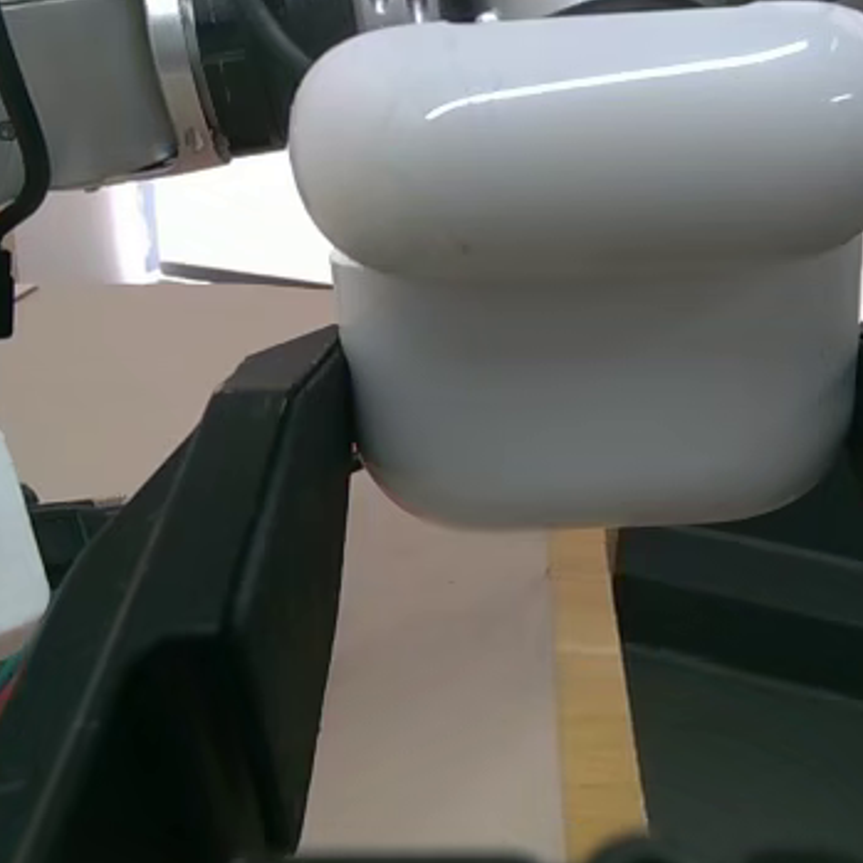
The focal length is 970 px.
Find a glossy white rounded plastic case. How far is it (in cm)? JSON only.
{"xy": [592, 218], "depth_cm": 7.7}
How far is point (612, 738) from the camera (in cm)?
29.1
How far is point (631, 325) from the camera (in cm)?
8.8
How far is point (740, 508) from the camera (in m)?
0.095
